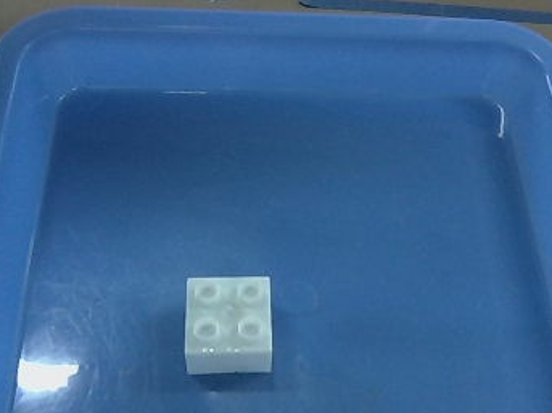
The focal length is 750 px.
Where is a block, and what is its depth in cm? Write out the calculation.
Position in the image: (227, 335)
Opposite edges: (228, 278), (228, 372)
Span in the image = 372 - 278 = 94 px
Real span ~ 3.5 cm
Distance = focal length * real span / span in the image = 750 * 3.5 / 94 = 27.9 cm
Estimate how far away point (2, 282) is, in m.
0.290
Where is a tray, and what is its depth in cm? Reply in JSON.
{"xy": [403, 167], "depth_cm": 34.7}
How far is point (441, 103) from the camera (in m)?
0.369
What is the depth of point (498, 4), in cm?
41.5
